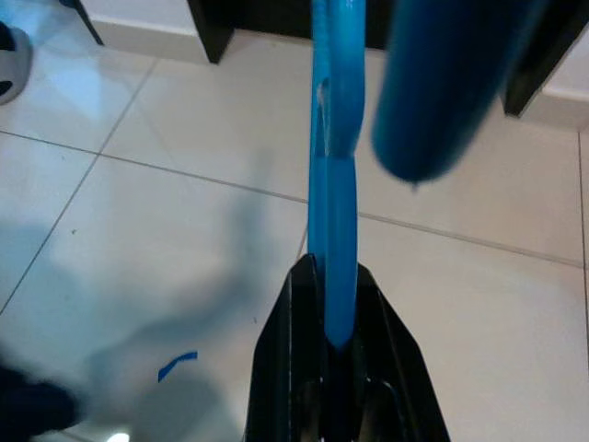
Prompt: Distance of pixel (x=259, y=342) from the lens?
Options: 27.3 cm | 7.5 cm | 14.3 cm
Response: 7.5 cm

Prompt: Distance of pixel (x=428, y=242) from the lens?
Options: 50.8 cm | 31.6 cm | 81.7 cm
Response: 81.7 cm

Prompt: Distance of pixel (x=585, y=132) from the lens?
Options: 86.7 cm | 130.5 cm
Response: 86.7 cm

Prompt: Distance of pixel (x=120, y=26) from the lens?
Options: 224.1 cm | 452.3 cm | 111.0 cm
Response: 111.0 cm

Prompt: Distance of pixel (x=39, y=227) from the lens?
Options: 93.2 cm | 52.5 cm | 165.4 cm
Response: 93.2 cm

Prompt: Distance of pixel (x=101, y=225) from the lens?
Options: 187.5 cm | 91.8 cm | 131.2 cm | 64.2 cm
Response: 91.8 cm

